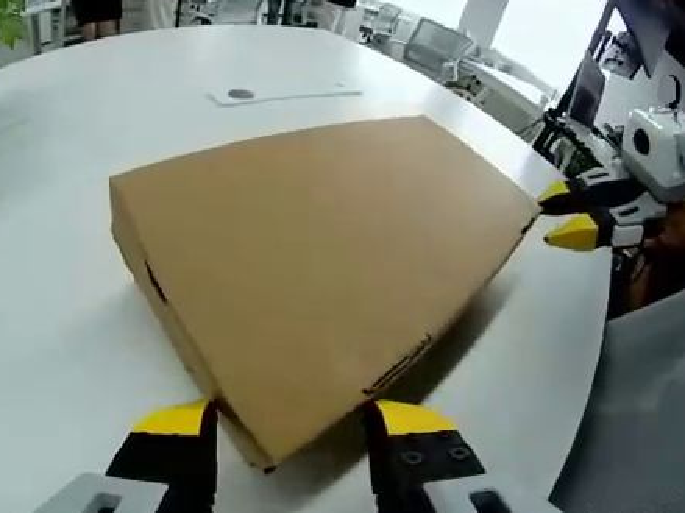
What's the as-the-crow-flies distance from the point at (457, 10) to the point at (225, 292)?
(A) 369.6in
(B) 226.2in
B
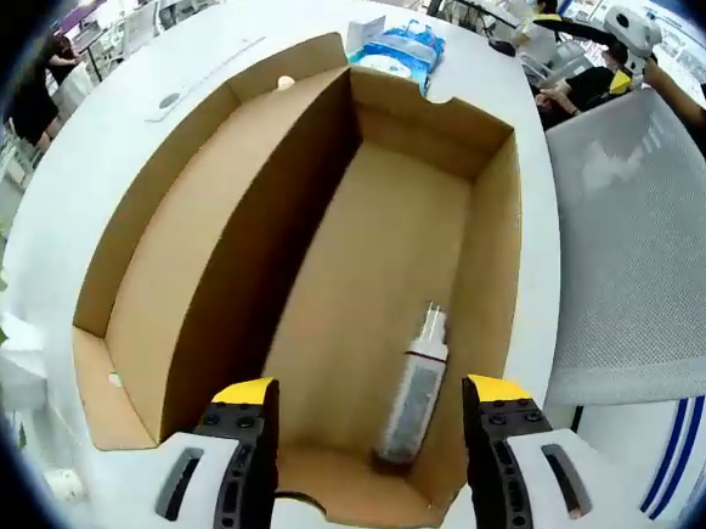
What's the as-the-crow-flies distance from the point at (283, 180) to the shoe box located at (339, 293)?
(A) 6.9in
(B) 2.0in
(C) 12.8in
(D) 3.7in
D
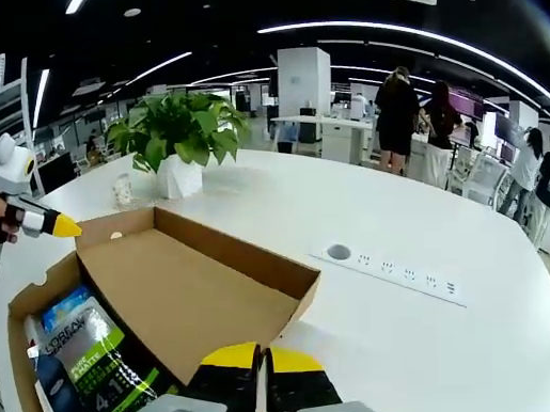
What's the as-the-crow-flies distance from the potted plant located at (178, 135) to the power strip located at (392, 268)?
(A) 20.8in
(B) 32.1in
A
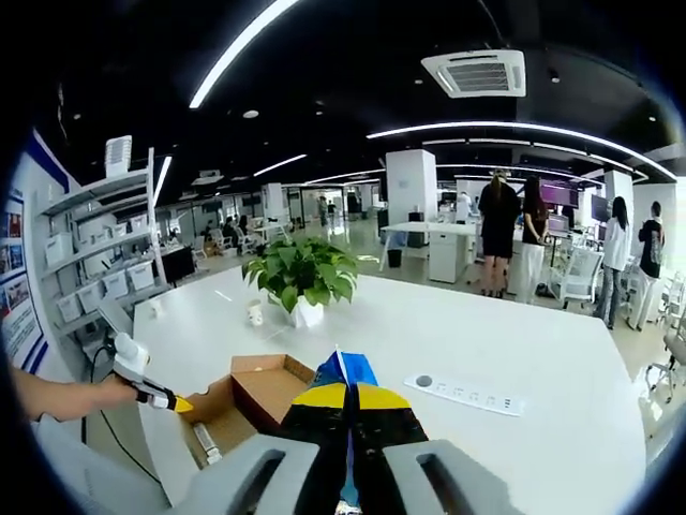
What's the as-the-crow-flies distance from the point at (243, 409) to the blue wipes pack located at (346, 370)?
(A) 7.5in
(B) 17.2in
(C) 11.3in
B
